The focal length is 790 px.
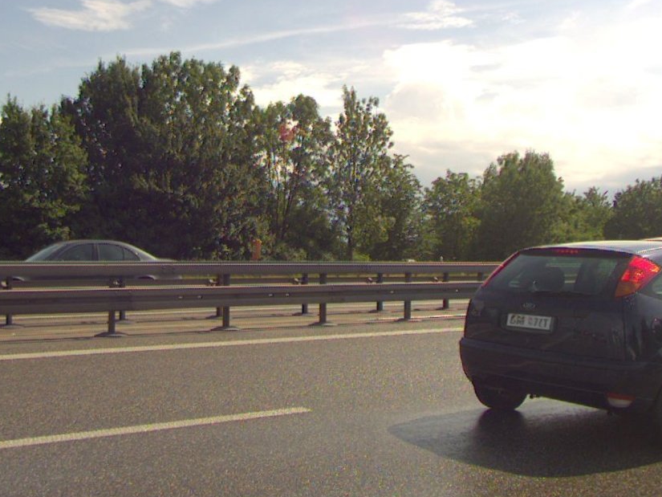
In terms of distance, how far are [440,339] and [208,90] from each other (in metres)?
39.6

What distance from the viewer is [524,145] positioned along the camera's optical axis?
66.6 m

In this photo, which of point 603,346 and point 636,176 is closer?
point 603,346

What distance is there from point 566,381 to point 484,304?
83 centimetres

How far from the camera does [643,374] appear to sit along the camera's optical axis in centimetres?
599

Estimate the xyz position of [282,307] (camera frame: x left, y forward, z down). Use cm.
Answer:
(99, 1552, 112)

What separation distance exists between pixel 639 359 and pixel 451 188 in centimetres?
6457

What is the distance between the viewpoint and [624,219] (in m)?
68.1

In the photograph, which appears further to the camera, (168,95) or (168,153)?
(168,95)

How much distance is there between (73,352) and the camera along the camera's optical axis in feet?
29.0

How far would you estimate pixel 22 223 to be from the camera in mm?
35350

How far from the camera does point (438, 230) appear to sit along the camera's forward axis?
73167 mm

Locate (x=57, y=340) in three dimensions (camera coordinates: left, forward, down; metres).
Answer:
(3.49, 9.70, 1.14)

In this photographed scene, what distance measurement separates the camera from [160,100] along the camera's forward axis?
1616 inches

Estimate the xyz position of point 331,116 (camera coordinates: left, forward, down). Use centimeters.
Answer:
(13, 4931, -785)

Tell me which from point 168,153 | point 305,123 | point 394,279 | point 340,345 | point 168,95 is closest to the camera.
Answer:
point 340,345

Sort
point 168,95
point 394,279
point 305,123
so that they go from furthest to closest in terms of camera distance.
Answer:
point 305,123
point 168,95
point 394,279

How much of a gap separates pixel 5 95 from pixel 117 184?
6.94m

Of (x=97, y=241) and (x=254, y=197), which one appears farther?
(x=254, y=197)

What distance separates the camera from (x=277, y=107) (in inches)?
1868

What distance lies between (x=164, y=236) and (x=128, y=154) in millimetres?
4944

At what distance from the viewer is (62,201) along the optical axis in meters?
35.4

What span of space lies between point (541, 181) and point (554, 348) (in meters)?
54.7
